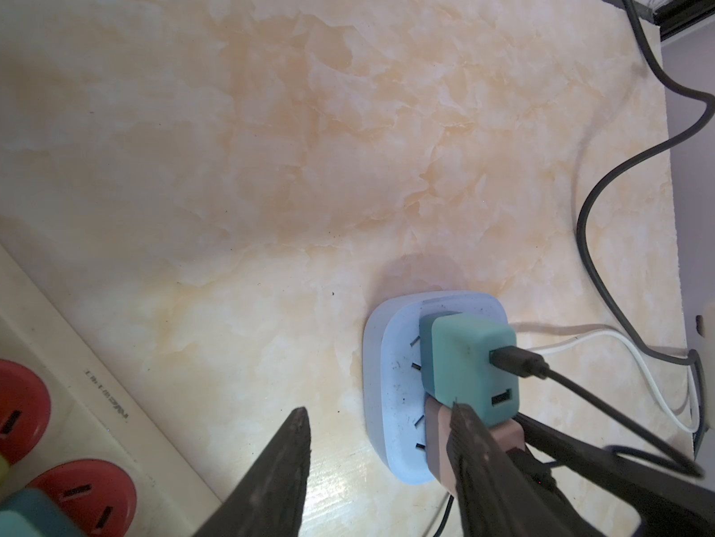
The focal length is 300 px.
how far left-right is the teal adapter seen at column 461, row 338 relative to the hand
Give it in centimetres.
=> My estimate is 4.1 centimeters right.
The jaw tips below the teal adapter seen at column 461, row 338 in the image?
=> Yes.
